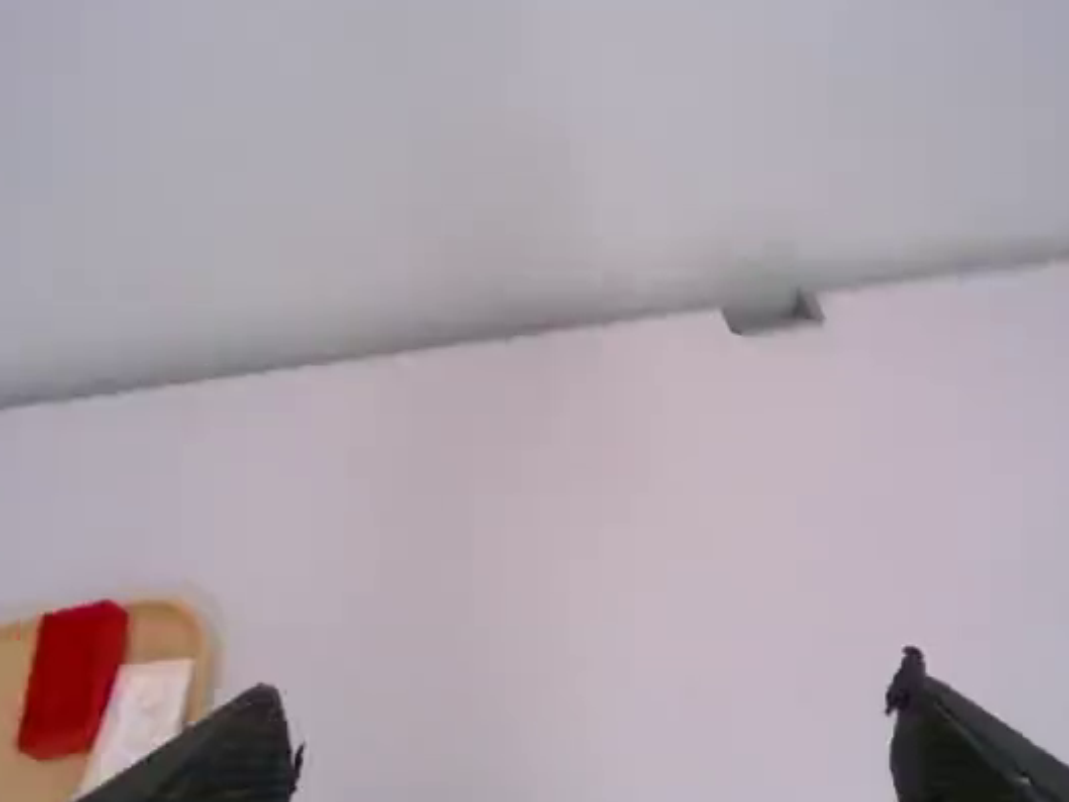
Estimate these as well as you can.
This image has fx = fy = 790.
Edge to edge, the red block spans 4 cm.
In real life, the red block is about 7 cm long.
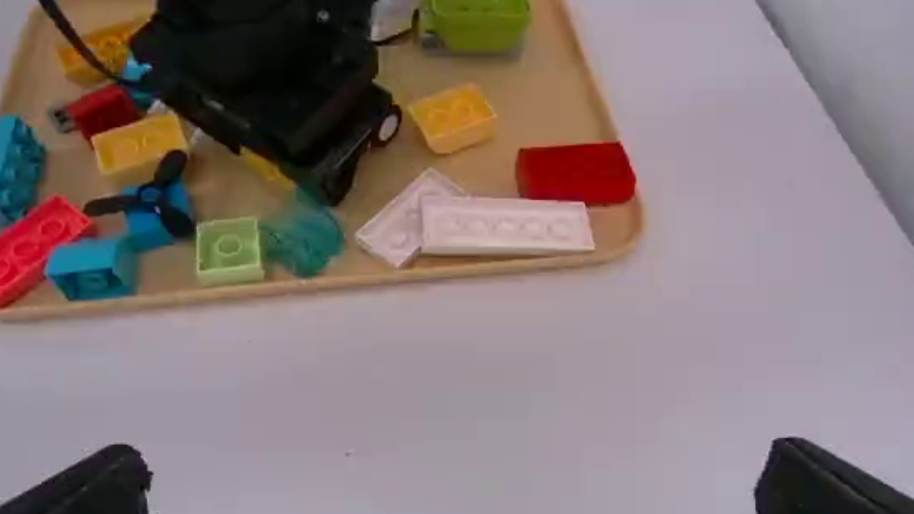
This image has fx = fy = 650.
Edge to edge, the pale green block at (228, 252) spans 3 cm.
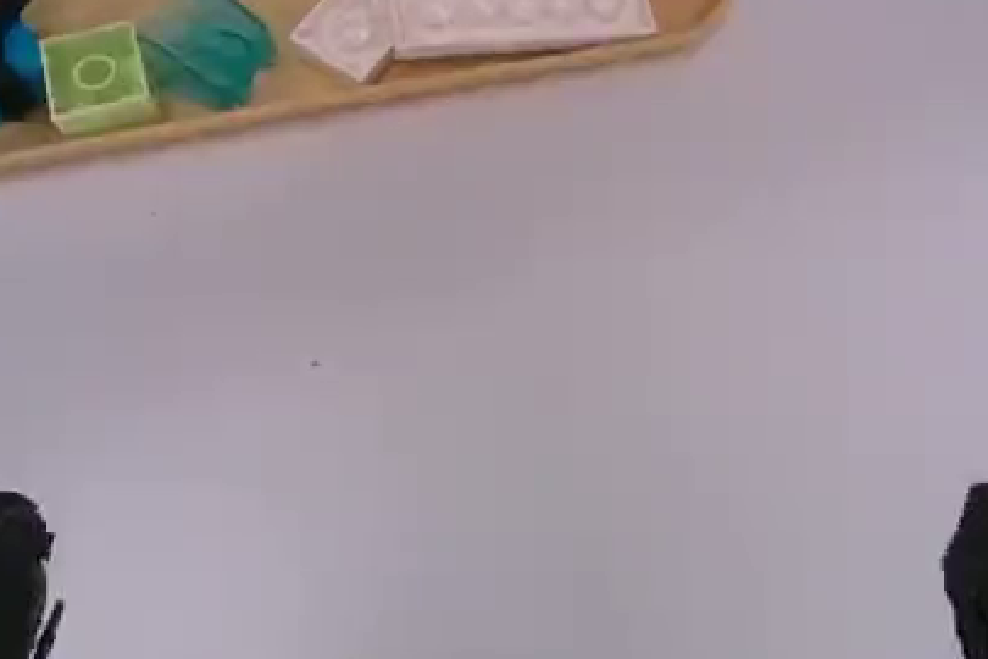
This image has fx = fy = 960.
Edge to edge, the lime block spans 3 cm.
